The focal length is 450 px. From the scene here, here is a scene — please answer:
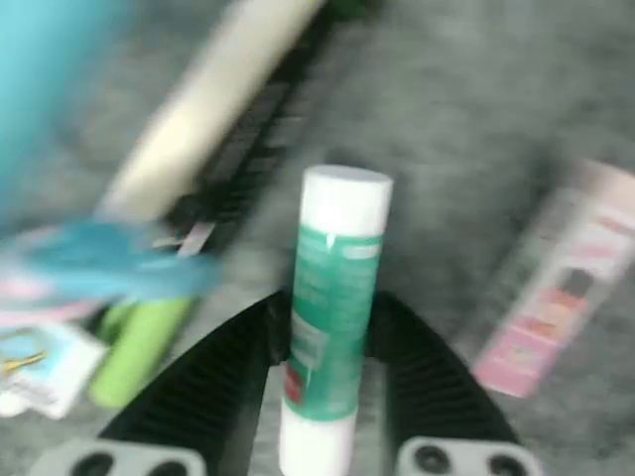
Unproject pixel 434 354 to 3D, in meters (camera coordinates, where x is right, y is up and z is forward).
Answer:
(0.024, -0.026, 0.101)

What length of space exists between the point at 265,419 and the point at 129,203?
73 mm

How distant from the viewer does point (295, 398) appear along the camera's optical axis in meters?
0.115

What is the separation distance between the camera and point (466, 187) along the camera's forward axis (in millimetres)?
109

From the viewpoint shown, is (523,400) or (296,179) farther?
(523,400)

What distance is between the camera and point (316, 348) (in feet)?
0.355

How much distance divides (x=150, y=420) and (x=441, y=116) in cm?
8.8

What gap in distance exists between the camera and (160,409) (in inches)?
3.33

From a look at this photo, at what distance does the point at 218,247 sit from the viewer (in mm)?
112

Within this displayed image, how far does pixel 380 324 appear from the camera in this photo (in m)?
0.110

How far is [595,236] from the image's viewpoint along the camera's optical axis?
0.095 meters

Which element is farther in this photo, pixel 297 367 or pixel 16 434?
pixel 16 434

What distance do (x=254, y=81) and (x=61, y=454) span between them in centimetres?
7.8

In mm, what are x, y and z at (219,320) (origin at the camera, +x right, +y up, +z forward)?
(-29, -22, 121)

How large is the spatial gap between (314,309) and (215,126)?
48 millimetres

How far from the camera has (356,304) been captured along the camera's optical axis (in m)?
0.104

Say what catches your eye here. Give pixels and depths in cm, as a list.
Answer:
- green-and-white glue stick (338, 239): 9.8 cm
